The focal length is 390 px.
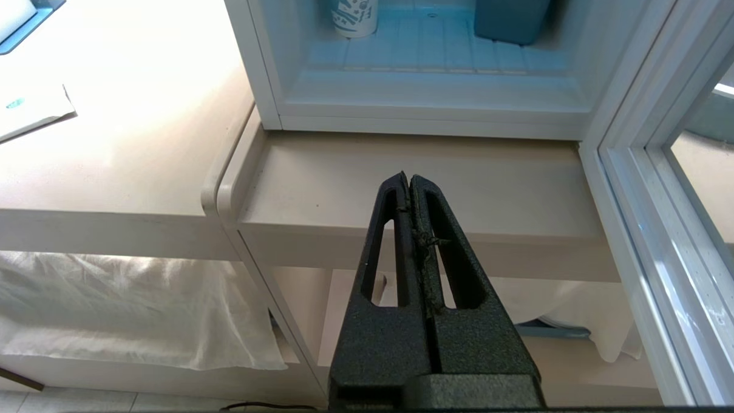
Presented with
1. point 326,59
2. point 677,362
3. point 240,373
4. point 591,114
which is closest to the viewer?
point 677,362

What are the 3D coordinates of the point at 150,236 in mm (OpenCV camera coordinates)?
(-236, 33, 435)

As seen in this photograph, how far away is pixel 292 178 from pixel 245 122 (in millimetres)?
90

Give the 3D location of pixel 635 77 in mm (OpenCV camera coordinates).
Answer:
(216, -104, 310)

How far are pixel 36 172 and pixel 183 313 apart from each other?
415 mm

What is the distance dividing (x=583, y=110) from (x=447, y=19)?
0.221m

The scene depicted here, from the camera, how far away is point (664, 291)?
26.2cm

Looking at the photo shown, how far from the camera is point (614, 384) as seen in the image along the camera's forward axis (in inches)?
29.03

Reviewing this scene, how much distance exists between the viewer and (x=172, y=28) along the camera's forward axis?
2.135 feet

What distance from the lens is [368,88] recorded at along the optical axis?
428mm

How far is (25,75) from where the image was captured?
1.903ft

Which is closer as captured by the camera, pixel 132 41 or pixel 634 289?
pixel 634 289

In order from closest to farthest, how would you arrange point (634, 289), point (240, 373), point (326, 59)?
point (634, 289) → point (326, 59) → point (240, 373)

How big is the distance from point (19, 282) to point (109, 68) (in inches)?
21.46

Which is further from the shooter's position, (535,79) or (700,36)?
(535,79)

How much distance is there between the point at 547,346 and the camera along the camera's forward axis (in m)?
0.781

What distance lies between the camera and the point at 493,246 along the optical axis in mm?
386

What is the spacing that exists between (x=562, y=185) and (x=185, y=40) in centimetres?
58.6

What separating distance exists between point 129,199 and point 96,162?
0.273ft

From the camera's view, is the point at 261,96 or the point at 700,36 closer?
the point at 700,36

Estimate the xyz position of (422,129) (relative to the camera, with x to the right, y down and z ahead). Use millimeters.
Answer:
(60, -84, 427)

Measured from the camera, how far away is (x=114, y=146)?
469 mm

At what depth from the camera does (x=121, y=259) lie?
755 mm
